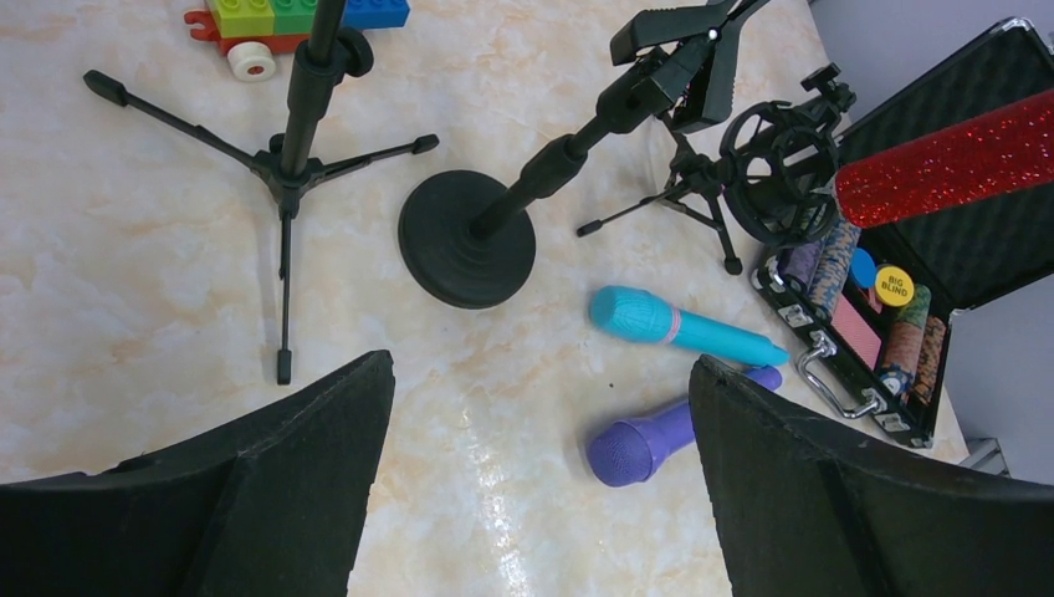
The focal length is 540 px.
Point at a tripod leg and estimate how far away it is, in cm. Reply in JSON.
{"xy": [107, 87], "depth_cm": 31.5}
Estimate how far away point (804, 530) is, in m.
0.084
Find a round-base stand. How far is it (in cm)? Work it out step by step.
Pixel: (470, 270)
Opposite edges: (420, 184), (510, 295)
Size in the image = sqrt((510 - 420)**2 + (295 - 184)**2) = 143 px
Real size ~ 10.7 cm
Distance = focal length * real size / size in the image = 540 * 10.7 / 143 = 40.4 cm
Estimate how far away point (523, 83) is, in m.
0.490
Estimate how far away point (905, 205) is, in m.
0.277
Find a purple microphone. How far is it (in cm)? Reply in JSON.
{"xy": [627, 453], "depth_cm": 39.4}
